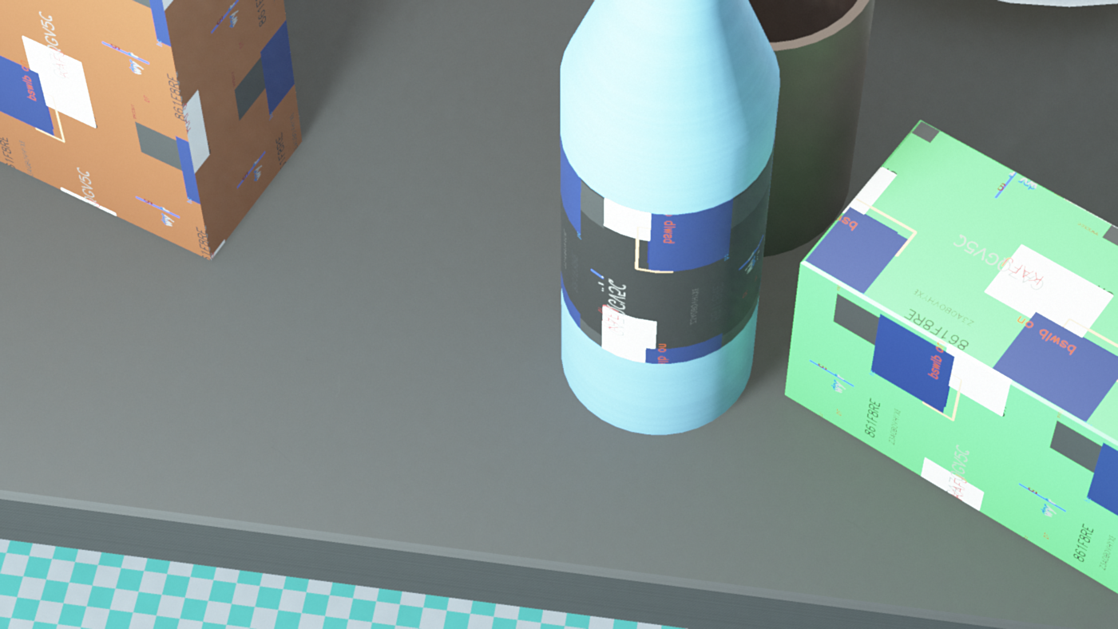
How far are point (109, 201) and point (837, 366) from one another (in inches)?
9.58

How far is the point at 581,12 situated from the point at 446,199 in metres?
0.09

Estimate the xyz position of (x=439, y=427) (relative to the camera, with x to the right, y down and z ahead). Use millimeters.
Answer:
(-37, 35, 857)

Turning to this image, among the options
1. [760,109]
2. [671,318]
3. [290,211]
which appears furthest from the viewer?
[290,211]

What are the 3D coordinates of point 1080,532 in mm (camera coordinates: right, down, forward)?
(152, 64, 812)

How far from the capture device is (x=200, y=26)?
816mm

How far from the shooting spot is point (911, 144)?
2.713 feet

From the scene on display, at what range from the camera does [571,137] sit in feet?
2.49

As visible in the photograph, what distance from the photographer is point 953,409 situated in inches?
31.83

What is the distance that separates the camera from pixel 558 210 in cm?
90.4

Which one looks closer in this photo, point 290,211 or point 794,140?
point 794,140

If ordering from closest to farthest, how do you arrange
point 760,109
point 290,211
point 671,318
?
point 760,109, point 671,318, point 290,211

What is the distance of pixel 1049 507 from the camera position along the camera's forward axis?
2.667ft

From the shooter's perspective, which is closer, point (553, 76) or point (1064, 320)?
point (1064, 320)

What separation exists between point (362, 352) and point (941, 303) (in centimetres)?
18.9

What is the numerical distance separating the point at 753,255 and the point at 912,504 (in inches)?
3.89

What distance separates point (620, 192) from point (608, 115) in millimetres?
27

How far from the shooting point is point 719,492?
0.84 m

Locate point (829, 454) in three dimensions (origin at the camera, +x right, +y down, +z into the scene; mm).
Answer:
(83, 43, 851)

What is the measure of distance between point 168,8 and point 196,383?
132 millimetres

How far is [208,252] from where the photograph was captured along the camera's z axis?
0.89m

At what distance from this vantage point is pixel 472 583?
84.6 cm

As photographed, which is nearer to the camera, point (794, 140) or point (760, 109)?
point (760, 109)
